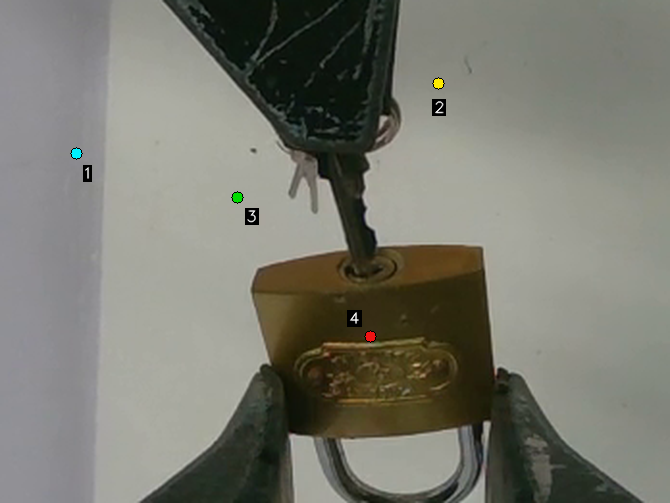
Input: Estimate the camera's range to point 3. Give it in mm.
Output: Roughly 578 mm
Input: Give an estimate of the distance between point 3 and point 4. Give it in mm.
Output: Roughly 458 mm
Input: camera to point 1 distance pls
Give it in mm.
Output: Roughly 739 mm
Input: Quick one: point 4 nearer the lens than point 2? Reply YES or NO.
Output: YES
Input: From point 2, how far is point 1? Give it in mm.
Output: Roughly 414 mm
